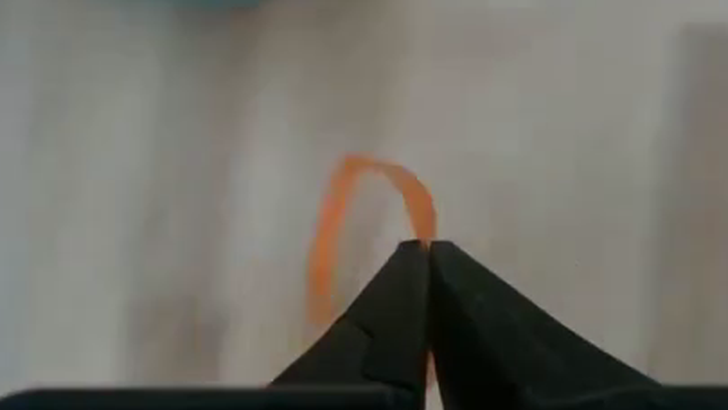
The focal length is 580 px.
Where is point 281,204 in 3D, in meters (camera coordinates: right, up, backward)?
(-0.027, 0.001, -0.195)

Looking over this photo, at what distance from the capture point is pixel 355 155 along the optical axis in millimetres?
192

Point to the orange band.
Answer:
(326,241)

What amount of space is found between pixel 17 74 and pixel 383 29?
133 mm

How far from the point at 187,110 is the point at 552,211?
0.126 metres

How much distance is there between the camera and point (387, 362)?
6.4 centimetres

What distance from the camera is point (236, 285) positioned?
19.7 centimetres

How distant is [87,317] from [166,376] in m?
0.035

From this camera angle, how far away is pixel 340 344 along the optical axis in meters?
0.068

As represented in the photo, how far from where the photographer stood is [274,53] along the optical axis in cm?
19.5

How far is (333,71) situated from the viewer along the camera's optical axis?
7.58 inches

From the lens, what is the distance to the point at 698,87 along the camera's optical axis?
0.177 m

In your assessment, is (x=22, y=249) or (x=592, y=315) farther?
(x=22, y=249)

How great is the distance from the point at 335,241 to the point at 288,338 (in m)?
0.035

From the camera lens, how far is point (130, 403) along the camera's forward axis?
0.036 m

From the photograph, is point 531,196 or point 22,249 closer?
point 531,196

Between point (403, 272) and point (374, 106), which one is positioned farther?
point (374, 106)

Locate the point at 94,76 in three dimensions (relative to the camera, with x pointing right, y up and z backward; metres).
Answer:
(-0.095, 0.045, -0.204)
